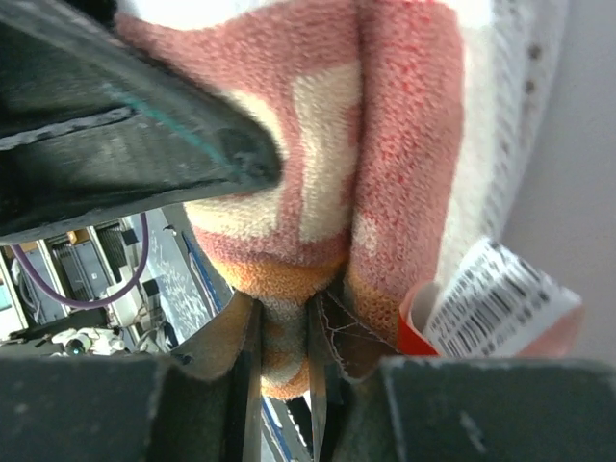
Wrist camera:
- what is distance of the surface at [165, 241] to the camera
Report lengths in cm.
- 48.2 cm.
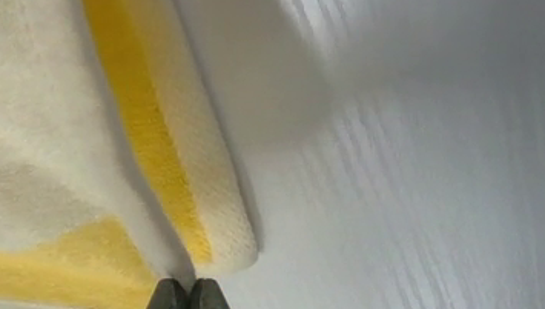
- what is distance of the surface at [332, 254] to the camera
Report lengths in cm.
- 19.6 cm.
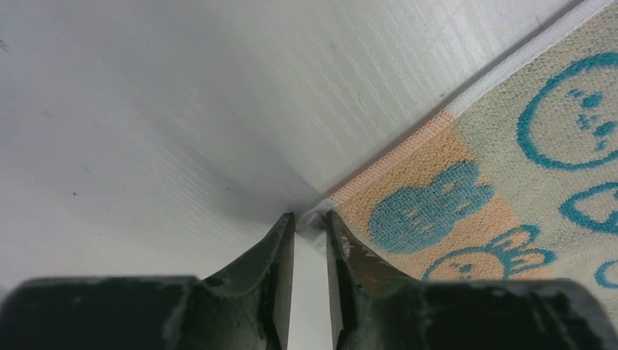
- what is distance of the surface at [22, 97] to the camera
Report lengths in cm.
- 11.3 cm.
